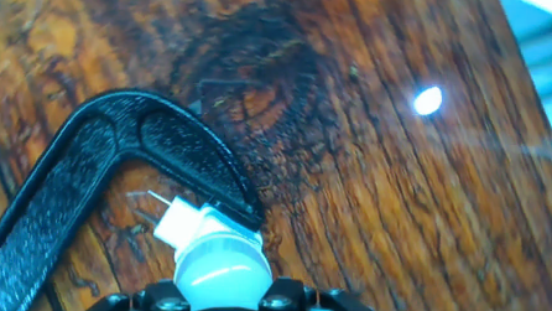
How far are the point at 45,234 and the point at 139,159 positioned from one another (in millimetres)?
76

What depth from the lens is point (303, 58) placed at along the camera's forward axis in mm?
365

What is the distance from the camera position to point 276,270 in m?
0.38

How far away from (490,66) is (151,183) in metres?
0.24

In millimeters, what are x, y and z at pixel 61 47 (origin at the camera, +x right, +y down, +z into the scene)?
(-137, -68, 346)

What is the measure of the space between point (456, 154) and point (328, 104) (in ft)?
0.30

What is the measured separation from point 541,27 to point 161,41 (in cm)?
25.1

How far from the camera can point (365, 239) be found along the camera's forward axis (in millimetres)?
382

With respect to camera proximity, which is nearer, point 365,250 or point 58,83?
point 58,83

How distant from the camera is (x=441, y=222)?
0.39 m

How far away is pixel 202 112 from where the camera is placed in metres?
0.36

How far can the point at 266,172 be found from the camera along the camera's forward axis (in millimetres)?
370

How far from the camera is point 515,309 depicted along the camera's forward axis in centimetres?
39.8

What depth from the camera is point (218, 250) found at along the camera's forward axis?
10.23 inches

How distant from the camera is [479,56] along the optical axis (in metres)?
0.38

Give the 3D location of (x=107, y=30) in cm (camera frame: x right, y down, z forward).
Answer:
(-10.8, -8.0, 34.8)

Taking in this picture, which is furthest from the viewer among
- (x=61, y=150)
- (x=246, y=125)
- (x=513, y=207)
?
(x=513, y=207)

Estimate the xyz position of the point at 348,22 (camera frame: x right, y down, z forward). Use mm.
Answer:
(47, -87, 366)

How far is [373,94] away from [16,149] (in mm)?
234

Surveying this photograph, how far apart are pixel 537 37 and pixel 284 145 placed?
0.18 meters

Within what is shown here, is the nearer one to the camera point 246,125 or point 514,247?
point 246,125

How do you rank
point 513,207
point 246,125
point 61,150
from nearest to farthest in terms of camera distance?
point 61,150, point 246,125, point 513,207
